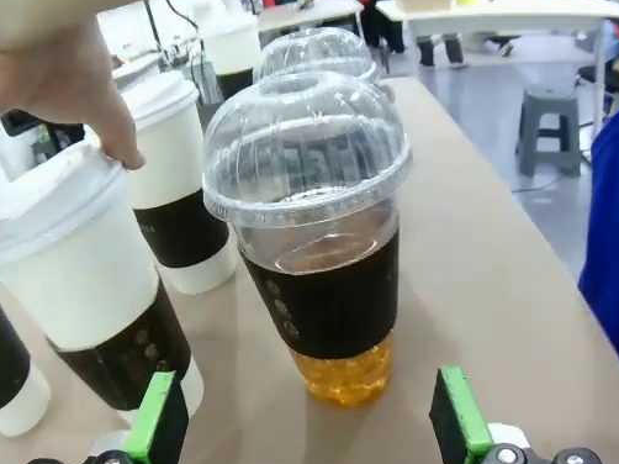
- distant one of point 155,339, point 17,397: point 17,397
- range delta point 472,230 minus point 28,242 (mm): 207
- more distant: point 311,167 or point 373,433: point 373,433
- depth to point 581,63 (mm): 3621
